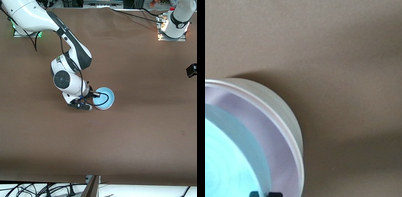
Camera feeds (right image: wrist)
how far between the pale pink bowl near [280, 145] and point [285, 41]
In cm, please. about 7.4 cm
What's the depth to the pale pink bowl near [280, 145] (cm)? about 21.9 cm
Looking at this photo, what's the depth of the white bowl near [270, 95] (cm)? about 21.1 cm
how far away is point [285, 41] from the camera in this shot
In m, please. about 0.210 m
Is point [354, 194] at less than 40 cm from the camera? yes
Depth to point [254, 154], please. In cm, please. about 15.5 cm
